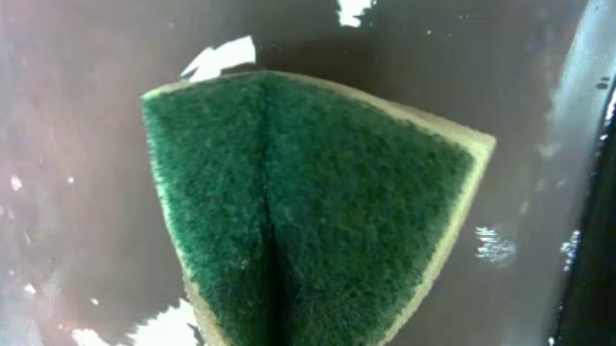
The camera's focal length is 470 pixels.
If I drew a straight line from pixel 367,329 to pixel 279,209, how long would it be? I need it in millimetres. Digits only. 25
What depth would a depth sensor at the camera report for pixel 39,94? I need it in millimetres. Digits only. 120
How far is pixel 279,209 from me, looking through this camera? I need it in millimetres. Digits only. 81
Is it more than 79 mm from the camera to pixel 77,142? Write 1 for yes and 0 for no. 1
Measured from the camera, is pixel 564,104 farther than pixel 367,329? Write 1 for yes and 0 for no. 1
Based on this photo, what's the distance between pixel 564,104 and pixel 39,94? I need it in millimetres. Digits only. 133
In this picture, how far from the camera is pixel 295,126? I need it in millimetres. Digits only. 84
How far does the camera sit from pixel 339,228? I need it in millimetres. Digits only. 79
